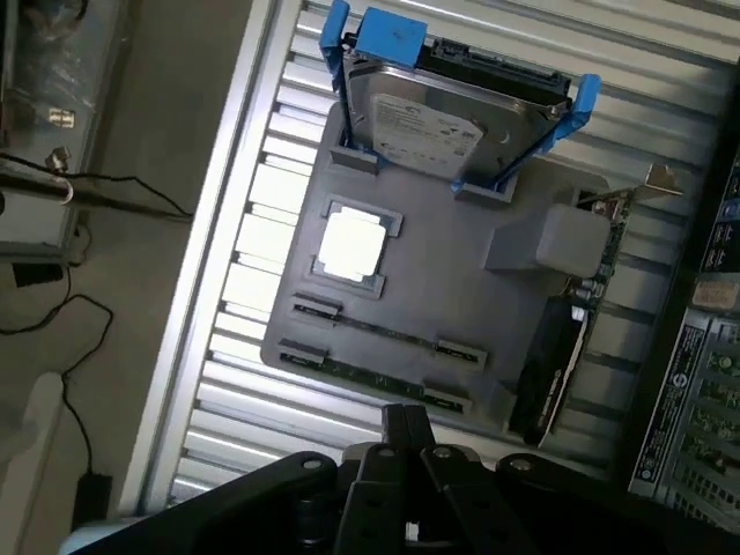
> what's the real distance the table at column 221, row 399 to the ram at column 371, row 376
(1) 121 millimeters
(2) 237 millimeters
(1)
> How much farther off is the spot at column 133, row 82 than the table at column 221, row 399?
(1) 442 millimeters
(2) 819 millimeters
(2)
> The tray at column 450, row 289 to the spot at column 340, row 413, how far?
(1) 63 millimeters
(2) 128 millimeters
(2)
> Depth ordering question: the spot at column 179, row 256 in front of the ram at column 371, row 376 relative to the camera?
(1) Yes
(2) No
(2)
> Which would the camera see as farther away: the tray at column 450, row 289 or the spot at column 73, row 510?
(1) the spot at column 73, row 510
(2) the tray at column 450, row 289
(1)
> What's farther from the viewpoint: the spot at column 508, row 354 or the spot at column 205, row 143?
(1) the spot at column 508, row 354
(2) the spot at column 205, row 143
(2)
